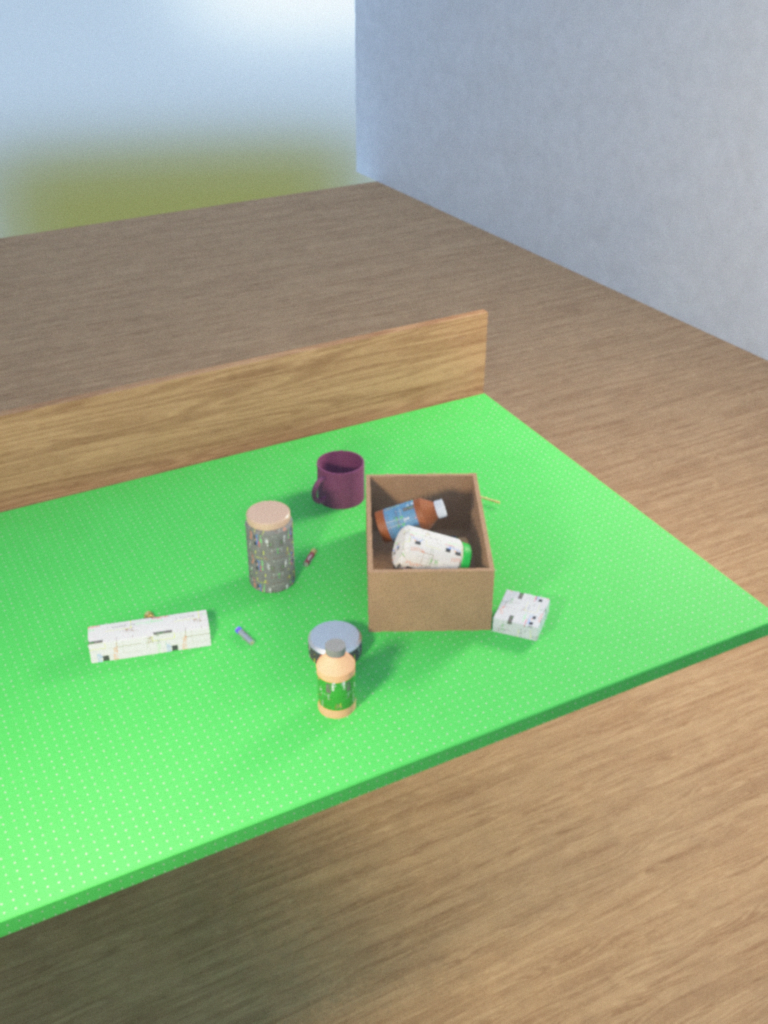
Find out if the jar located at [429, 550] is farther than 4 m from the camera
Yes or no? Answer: no
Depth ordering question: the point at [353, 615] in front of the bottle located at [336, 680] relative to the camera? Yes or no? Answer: no
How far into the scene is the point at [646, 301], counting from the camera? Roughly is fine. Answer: 5.0 m
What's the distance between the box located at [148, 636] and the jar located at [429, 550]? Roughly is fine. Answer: 0.5 m
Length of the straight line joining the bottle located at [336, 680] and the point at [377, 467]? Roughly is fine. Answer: 0.7 m
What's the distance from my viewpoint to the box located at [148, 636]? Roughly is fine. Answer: 1.7 m
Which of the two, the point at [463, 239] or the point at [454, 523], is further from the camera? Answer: the point at [463, 239]
